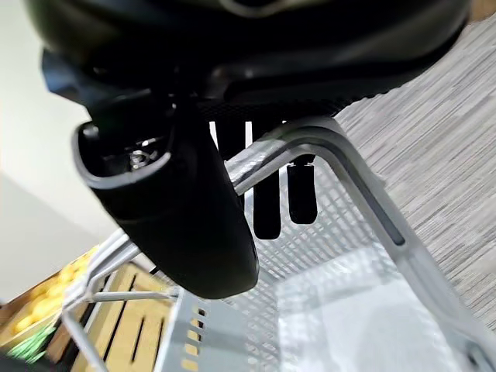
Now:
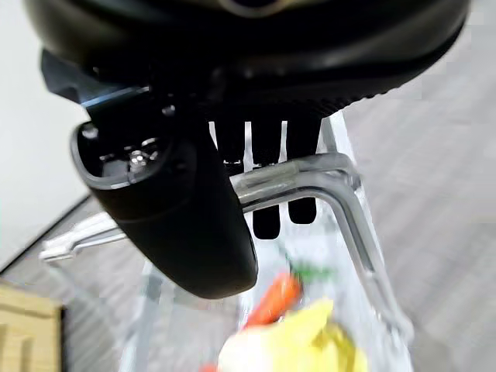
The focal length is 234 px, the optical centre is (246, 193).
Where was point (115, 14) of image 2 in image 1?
on the gripper
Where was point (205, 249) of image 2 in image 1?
on the gripper
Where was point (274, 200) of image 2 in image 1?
moved
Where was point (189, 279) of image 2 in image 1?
on the gripper
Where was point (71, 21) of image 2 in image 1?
on the gripper
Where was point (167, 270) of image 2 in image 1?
on the gripper
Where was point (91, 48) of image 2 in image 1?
on the gripper
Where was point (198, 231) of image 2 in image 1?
on the gripper
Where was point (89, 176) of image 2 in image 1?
on the gripper
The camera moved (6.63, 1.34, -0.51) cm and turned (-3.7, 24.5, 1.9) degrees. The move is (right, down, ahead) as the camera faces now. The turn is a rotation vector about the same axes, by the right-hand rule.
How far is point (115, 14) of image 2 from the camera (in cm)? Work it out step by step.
Match in image 1: it moves with the camera, so can't triangulate
Depth by eye ~ 4.0 cm
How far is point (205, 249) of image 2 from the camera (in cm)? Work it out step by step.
Match in image 1: it moves with the camera, so can't triangulate
Depth by eye ~ 6.9 cm
